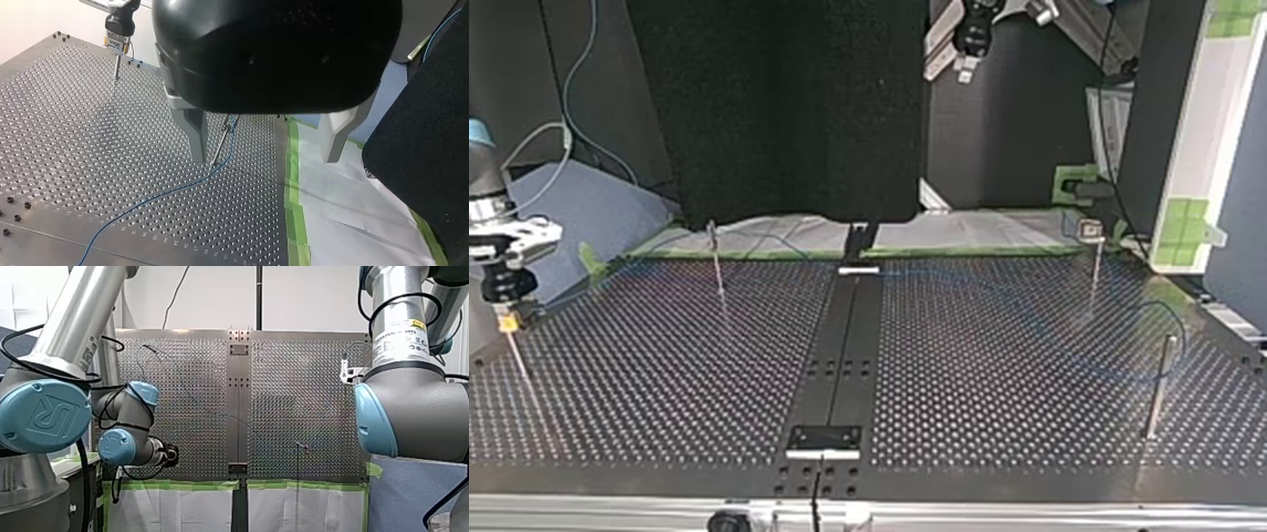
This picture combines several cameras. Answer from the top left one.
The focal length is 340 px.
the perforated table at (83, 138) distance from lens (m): 0.768
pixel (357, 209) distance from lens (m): 0.935
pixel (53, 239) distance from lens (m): 0.566
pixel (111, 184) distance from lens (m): 0.695
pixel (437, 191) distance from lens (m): 0.976
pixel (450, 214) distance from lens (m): 0.948
